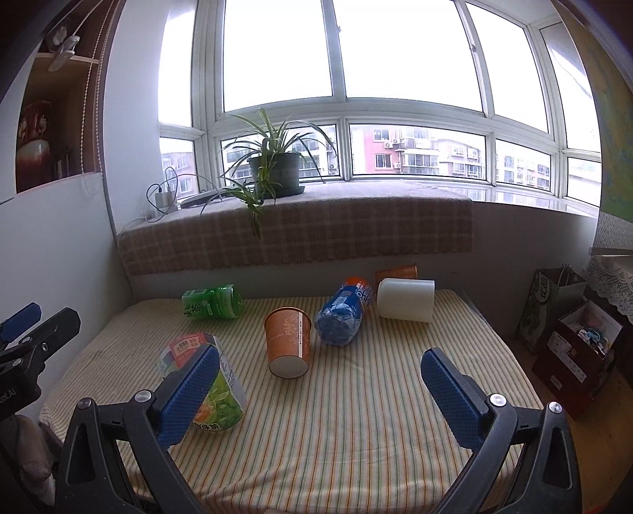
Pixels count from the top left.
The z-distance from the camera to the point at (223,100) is 39 inches.
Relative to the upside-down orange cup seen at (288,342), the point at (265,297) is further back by 11 inches.
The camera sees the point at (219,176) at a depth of 46 inches.
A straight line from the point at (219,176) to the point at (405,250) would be 43 inches long.
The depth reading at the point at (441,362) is 3 inches.
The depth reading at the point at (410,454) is 7 inches.
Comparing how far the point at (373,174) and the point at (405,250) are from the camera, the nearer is the point at (405,250).
